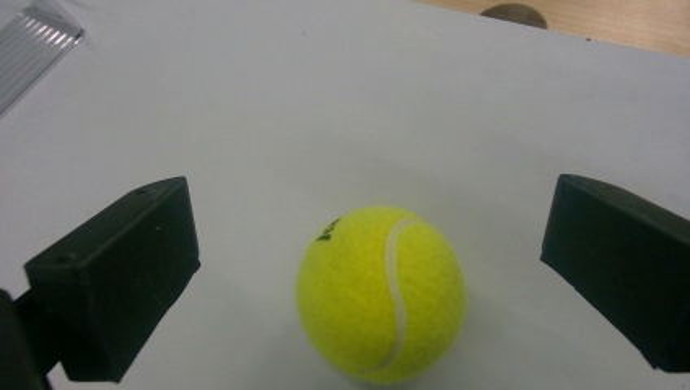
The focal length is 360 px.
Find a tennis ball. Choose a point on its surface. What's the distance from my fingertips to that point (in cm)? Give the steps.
Where the fingertips would meet: pixel (372, 215), depth ~ 11.2 cm
Tennis ball: pixel (381, 293), depth ~ 11.1 cm
Forward = object depth - fingertip depth = 11.1 - 11.2 = -0.1 cm
Right of the fingertips ~ 0.3 cm
Down from the fingertips ~ 2.4 cm
Distance = sqrt(forward**2 + right**2 + down**2) = sqrt((-0.1)**2 + 0.3**2 + 2.4**2) = 2.4 cm
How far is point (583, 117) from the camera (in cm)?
18.8
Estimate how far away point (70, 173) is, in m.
0.248
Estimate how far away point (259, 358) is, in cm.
17.3
